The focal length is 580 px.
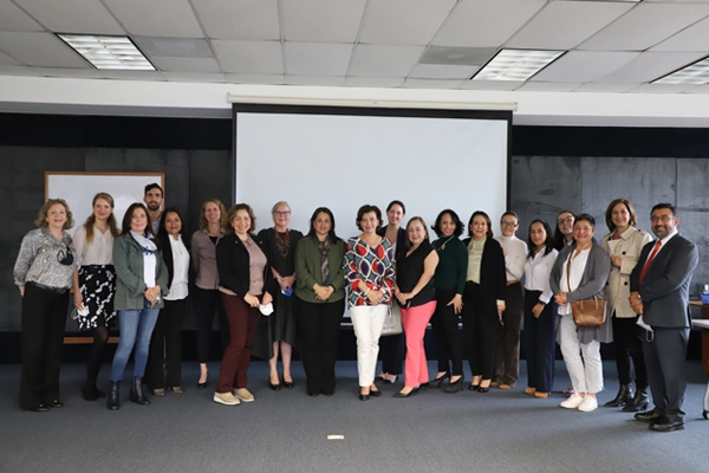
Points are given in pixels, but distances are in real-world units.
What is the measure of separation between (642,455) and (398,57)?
3611mm

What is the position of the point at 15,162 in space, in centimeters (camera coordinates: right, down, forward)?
(-371, -81, 633)

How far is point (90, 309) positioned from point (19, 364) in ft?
7.81

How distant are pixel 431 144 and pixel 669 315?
2.98 m

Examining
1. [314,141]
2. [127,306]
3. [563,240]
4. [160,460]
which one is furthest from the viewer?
[314,141]

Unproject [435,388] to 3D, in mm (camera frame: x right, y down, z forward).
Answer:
(710, 1332, 5070)

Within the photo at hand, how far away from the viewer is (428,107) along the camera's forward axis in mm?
6090

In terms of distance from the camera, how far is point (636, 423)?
161 inches

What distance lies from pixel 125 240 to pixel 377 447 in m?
2.39

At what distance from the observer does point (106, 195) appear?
452 cm

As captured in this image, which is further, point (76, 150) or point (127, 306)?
point (76, 150)

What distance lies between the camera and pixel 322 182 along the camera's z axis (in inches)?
237

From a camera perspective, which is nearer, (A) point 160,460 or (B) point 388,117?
(A) point 160,460

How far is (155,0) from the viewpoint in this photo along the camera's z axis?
3965mm

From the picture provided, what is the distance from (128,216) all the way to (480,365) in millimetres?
3157

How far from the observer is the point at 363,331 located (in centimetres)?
466

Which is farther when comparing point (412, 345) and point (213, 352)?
point (213, 352)

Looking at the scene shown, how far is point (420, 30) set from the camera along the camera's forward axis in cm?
450

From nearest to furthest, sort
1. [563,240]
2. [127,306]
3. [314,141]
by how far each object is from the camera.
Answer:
1. [127,306]
2. [563,240]
3. [314,141]

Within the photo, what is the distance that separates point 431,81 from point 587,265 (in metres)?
2.55

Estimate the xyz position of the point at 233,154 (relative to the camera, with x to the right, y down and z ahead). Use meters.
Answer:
(-1.24, -0.84, 5.93)

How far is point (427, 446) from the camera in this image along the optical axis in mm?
3594

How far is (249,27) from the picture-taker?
4480 millimetres
